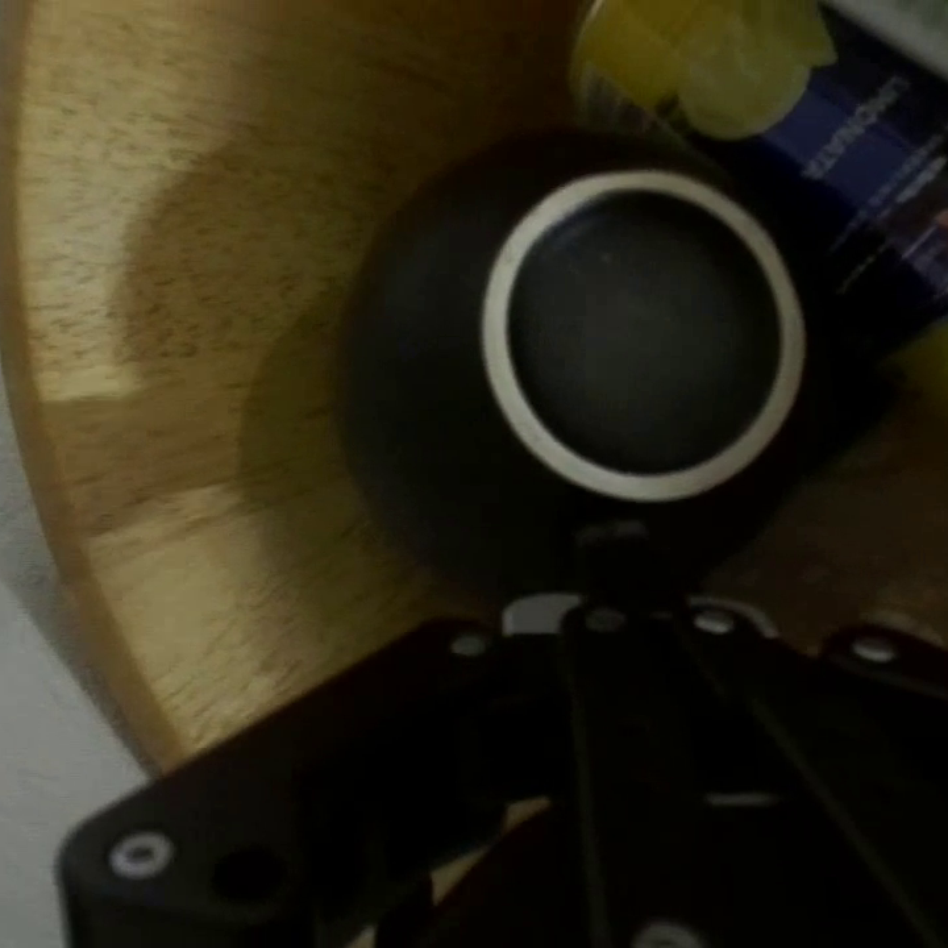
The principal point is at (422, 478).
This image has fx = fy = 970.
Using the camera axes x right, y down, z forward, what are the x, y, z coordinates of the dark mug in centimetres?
(3.0, -1.7, 17.1)
